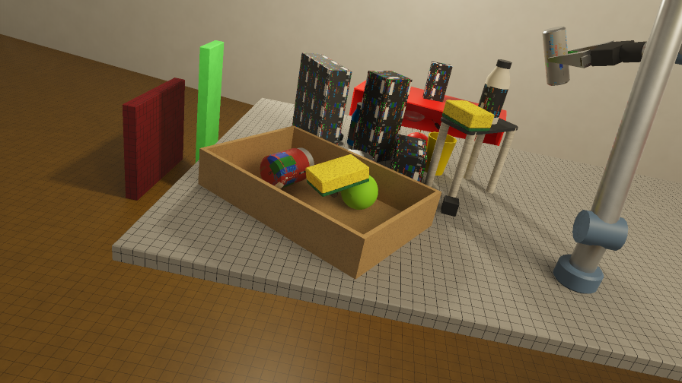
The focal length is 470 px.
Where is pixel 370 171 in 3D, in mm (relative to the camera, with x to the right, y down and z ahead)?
(60, -41, 972)

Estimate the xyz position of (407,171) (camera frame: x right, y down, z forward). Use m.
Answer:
(0.146, -0.044, 1.040)

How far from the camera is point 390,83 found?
3.514ft

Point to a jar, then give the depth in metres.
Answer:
[286, 167], 0.909 metres

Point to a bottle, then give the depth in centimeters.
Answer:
(496, 89), 100.3 centimeters

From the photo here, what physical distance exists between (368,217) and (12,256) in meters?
1.719

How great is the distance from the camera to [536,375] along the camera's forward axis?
183.2 centimetres

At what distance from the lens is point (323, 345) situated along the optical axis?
1.777 m

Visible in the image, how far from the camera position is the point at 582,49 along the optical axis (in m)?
1.132

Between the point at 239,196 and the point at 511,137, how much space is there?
0.614m

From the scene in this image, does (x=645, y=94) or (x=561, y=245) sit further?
(x=561, y=245)

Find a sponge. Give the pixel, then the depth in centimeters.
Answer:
[337, 175], 83.9 centimeters

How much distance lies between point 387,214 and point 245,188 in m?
0.281

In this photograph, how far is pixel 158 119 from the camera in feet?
8.160

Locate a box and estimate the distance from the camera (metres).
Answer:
(381, 113), 1.098 metres

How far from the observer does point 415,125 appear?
7.926ft

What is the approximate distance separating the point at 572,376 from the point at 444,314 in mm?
1492

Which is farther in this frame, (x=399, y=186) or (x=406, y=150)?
(x=406, y=150)

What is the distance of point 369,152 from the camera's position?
45.24 inches

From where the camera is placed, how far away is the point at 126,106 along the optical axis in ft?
7.264

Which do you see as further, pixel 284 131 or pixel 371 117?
pixel 371 117
